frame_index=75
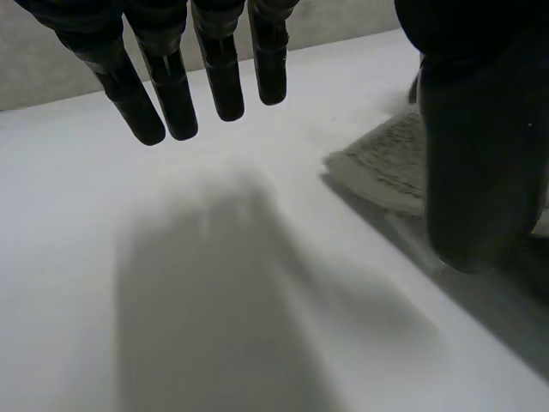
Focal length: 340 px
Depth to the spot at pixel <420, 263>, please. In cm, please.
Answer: 25.9
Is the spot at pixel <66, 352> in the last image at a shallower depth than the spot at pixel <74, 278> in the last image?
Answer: Yes
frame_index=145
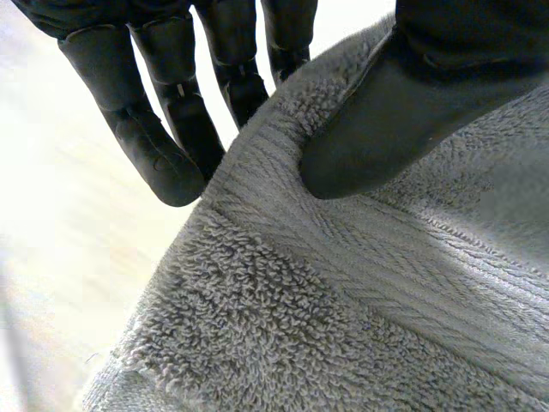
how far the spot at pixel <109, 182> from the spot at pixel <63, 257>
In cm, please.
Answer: 15.3
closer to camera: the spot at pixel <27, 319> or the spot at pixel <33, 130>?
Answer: spot at pixel <27, 319>
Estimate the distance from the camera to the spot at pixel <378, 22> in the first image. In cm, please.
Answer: 73.9
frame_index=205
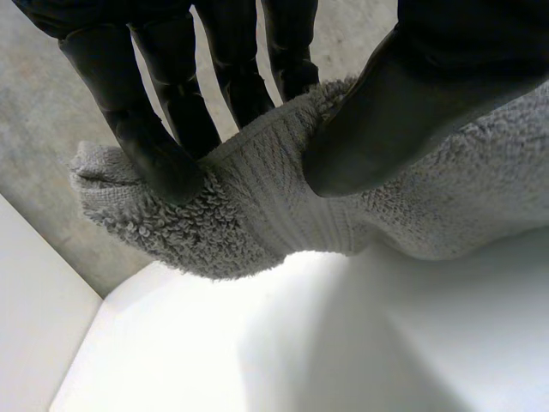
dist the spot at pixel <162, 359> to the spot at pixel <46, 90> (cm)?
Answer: 52.0
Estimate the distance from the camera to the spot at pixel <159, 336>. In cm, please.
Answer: 40.6
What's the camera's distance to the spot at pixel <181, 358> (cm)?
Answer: 34.0
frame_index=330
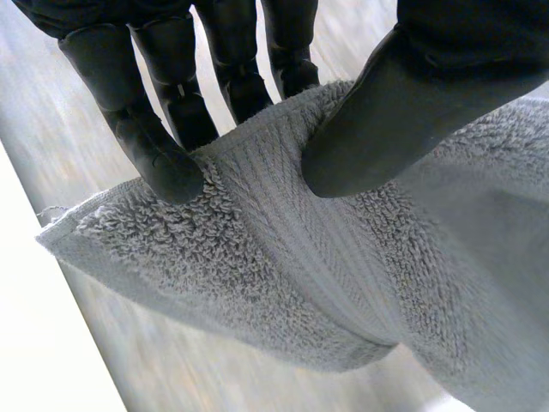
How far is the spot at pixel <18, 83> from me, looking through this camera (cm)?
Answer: 60.4
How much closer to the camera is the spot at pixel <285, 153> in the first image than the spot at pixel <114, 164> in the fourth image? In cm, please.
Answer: 18.9
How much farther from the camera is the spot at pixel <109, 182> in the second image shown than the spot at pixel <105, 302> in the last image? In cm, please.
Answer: 9.5
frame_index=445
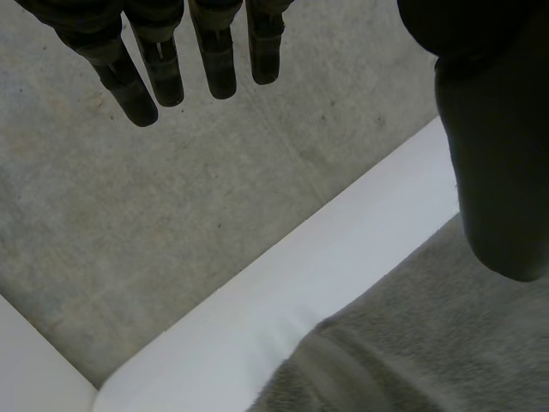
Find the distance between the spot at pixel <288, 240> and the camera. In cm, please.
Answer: 65.9
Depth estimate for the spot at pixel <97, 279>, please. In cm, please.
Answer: 60.6
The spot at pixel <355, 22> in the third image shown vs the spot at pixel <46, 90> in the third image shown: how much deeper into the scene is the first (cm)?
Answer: 9.2
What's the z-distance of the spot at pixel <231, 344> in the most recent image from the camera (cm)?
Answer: 44.7
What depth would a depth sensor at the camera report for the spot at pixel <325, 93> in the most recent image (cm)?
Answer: 70.6
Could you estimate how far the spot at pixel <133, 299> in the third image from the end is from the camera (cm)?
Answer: 56.9
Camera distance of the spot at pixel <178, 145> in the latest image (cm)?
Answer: 62.9
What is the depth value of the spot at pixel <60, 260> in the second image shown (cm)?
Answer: 58.7
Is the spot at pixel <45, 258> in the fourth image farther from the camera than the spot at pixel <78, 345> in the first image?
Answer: Yes
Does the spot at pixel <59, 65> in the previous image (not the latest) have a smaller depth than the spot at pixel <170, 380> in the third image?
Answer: No
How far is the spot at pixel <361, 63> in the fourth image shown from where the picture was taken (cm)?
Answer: 59.5
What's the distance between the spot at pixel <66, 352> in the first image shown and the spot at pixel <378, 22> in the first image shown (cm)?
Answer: 81.2
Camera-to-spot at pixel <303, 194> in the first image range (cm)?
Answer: 32.6
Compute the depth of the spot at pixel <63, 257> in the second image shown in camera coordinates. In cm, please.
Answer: 58.8
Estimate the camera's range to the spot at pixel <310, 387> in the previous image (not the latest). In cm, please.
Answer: 51.0
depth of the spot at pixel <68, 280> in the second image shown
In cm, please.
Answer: 57.6
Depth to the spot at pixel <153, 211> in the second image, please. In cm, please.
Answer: 60.6
